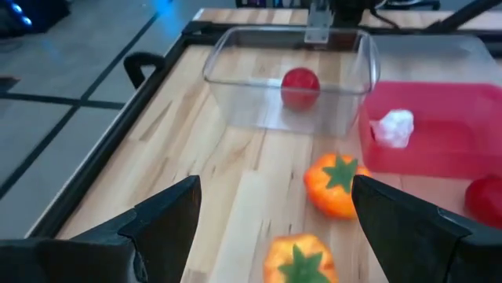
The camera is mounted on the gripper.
Is the green leaf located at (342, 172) most distant from the left or right edge of the photo?
left

If someone said the camera shows the green leaf on the gripper's left, would you agree or disagree?
disagree

